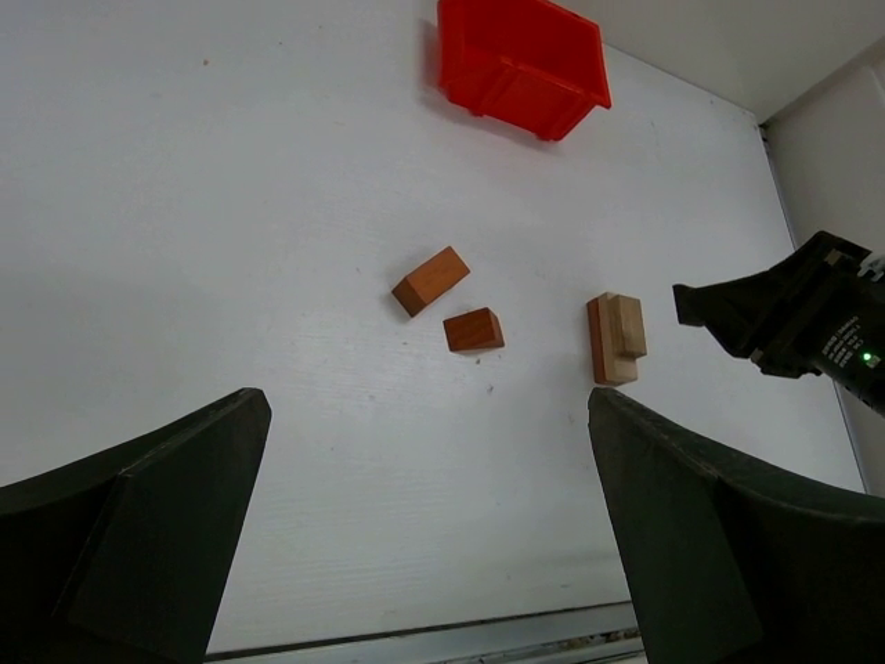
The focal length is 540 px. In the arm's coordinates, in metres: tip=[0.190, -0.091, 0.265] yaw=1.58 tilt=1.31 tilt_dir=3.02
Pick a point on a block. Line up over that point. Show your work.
Block: pixel (444, 270)
Where the gripper would land: (273, 494)
Offset right in the image ≈ 0.115 m
Offset up in the image ≈ 0.185 m
Image right, in the arm's axes = (cos(yaw), sin(yaw)) = (cos(1.58), sin(1.58)) = (-0.009, 1.000)
Image up, in the arm's axes = (-sin(yaw), cos(yaw)) = (-1.000, -0.009)
Move = offset right * image right + offset up * image up = 0.115 * (-0.009, 1.000) + 0.185 * (-1.000, -0.009) = (-0.186, 0.113) m
Target = tip + move = (0.190, -0.091) + (-0.186, 0.113) = (0.004, 0.022) m
Length of the move = sqrt((-0.186)^2 + 0.113^2) = 0.218 m
Lined up before moving (within 0.02 m)? 0.218 >= 0.02, so no
